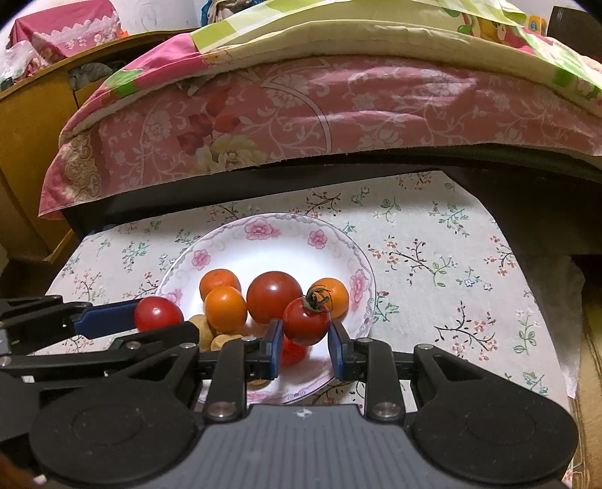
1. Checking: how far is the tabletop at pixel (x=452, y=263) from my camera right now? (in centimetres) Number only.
24.2
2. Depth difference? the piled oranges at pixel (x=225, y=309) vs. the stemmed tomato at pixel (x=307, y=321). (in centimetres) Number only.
5.9
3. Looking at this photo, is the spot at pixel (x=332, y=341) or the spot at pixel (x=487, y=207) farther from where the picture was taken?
spot at pixel (x=487, y=207)
